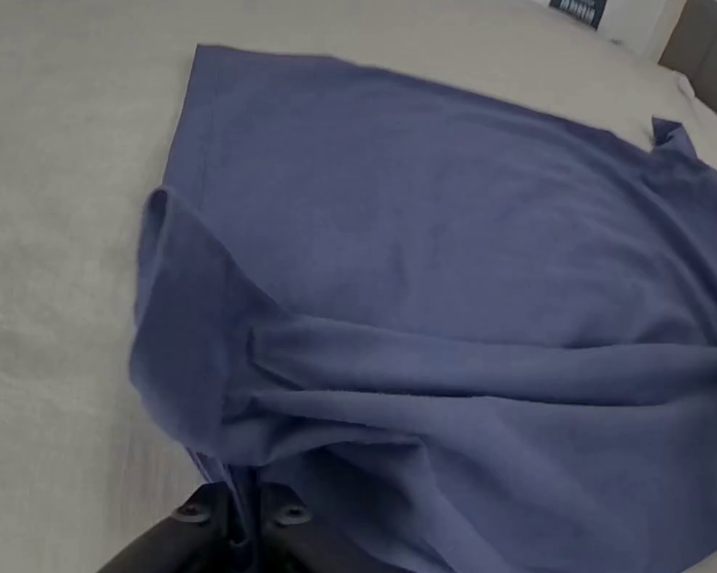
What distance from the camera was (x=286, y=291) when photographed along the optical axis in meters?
0.167

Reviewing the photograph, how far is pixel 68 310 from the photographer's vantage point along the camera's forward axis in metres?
0.137

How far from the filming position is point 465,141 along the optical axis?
267 mm

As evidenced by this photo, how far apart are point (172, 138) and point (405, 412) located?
0.186 m

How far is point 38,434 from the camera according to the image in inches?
4.27

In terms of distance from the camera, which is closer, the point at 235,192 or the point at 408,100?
the point at 235,192

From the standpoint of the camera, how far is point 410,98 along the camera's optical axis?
11.17 inches

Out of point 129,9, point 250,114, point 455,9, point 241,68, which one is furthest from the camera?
point 455,9

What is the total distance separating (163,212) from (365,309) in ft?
0.332

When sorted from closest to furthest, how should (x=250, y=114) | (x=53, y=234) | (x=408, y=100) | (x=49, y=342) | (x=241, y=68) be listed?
1. (x=49, y=342)
2. (x=53, y=234)
3. (x=250, y=114)
4. (x=241, y=68)
5. (x=408, y=100)

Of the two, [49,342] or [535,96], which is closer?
[49,342]

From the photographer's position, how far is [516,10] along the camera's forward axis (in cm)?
68.1

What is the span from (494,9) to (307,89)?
570 millimetres

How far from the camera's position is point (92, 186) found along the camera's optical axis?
17.5 centimetres

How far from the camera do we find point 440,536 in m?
0.134

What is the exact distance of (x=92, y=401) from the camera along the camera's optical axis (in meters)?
0.122

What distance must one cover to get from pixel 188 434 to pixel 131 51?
0.298m

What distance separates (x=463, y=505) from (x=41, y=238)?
0.217 metres

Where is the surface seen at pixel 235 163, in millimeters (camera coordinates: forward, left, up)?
(203, 62, 65)

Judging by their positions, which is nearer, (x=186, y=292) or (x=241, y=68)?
(x=186, y=292)

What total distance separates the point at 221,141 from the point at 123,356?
0.132 meters

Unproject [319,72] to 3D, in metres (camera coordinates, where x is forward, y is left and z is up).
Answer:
(0.276, 0.021, 0.155)

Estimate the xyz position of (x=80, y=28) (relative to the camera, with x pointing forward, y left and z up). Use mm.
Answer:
(278, 240, 254)
